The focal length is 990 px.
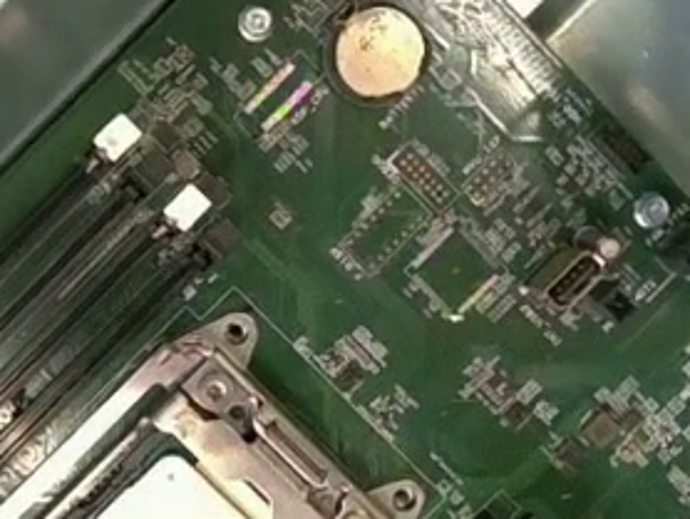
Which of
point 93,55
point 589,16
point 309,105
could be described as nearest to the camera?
point 93,55

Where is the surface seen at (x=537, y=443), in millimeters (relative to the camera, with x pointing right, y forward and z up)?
(45, 243, -44)

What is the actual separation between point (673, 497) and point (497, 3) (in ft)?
0.41

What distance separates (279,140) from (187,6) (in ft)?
0.12

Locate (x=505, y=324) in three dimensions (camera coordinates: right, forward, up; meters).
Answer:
(0.037, 0.240, -0.015)

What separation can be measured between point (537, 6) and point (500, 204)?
5.2 cm

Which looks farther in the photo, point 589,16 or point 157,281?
point 589,16

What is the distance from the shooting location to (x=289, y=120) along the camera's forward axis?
226 mm

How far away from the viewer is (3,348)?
0.22 m

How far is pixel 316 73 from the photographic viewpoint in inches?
8.90

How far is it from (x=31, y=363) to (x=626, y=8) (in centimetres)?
16.8

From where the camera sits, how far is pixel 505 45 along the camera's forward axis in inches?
9.22

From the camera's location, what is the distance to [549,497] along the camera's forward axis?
245 mm

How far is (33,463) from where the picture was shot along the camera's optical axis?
0.22 metres

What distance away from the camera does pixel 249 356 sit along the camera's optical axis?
22.8 cm

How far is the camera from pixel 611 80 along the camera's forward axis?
0.25m

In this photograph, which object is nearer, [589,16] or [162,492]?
[162,492]

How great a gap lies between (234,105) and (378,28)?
0.04 meters

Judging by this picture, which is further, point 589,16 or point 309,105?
point 589,16

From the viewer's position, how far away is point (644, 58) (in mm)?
255

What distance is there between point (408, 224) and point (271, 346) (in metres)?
0.04

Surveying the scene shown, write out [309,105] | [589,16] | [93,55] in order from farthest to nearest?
1. [589,16]
2. [309,105]
3. [93,55]

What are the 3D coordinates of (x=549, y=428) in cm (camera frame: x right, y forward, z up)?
(4.8, 24.4, -4.0)
